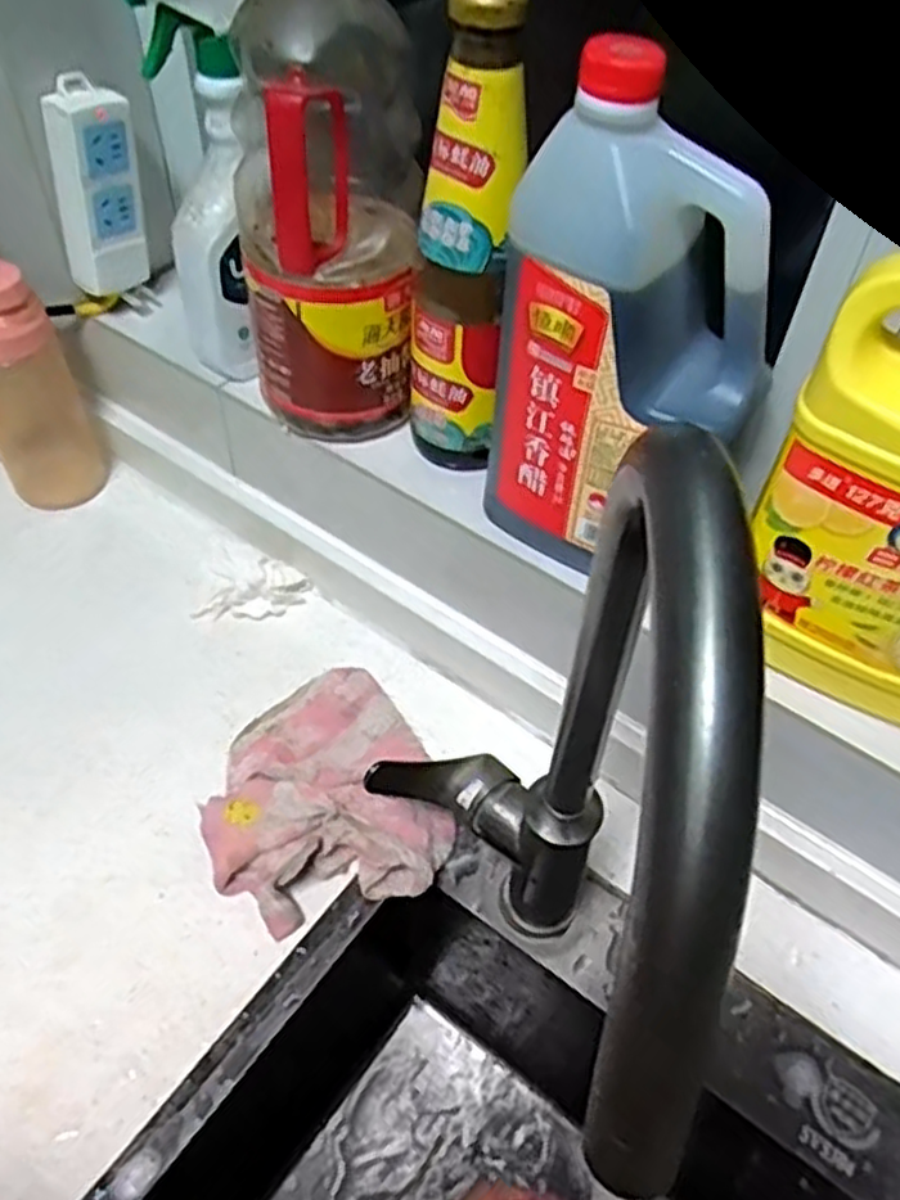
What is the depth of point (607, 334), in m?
0.419
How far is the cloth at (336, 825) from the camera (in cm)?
57.9
